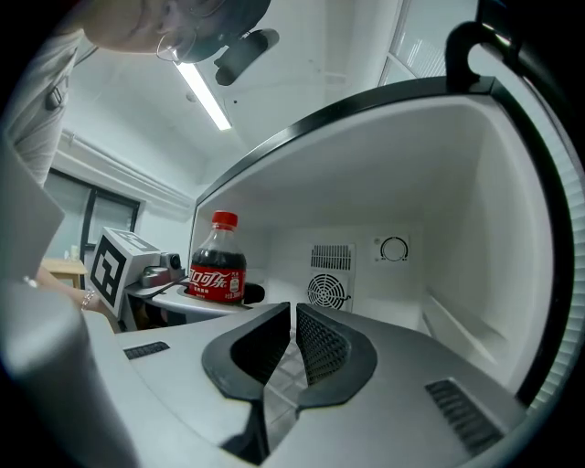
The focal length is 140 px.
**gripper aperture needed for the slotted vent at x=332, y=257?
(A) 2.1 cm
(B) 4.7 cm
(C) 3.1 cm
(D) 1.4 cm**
B

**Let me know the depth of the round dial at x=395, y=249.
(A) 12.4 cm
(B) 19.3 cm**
B

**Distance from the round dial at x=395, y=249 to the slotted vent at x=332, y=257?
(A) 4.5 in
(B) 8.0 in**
A

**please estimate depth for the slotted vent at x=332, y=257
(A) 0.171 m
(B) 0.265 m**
B

